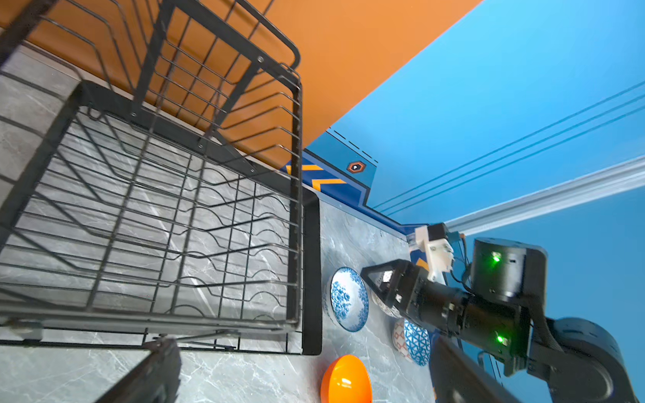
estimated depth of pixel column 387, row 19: 358 millimeters
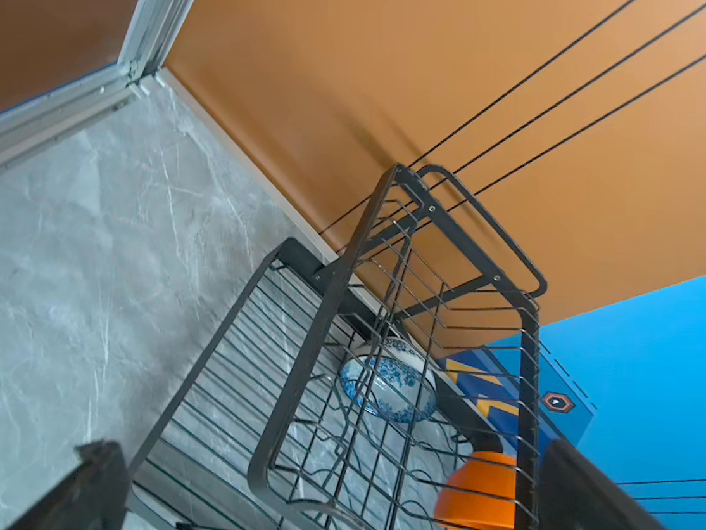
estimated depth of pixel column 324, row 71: 490 millimeters
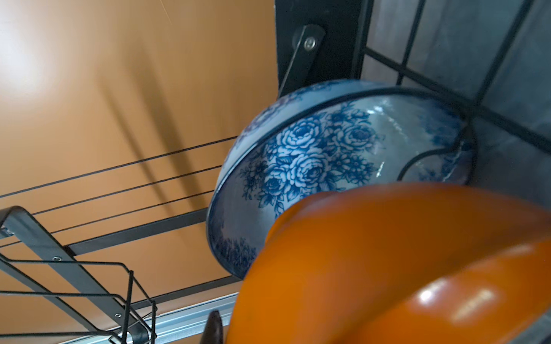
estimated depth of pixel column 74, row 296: 175 millimeters
